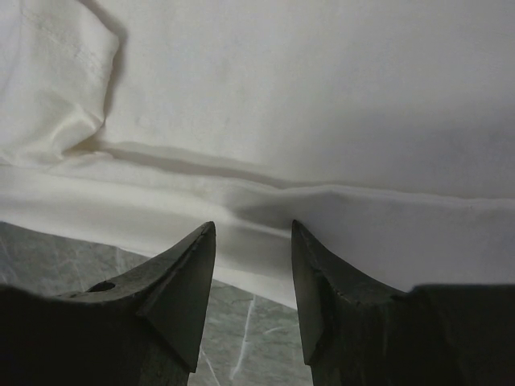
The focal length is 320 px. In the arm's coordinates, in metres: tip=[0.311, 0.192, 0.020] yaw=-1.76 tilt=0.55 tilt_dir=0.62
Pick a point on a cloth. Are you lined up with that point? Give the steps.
Cloth: pixel (355, 120)
Spot straight below the gripper: (259, 222)
Offset right in the picture ≈ 0.038 m
Offset up in the picture ≈ 0.054 m
Picture right, in the arm's axes = (cos(yaw), sin(yaw)) = (cos(-1.76), sin(-1.76)) = (-0.188, -0.982)
Picture up, in the arm's axes = (-sin(yaw), cos(yaw)) = (0.982, -0.188)
Move = offset right · picture right + offset up · picture up = 0.038 · (-0.188, -0.982) + 0.054 · (0.982, -0.188) = (0.046, -0.047) m
Target = tip + move = (0.311, 0.192) + (0.046, -0.047) = (0.357, 0.145) m
Distance to move = √(0.046² + (-0.047)²) = 0.066 m
Lined up (within 0.02 m)? 0.066 ≥ 0.02, so no
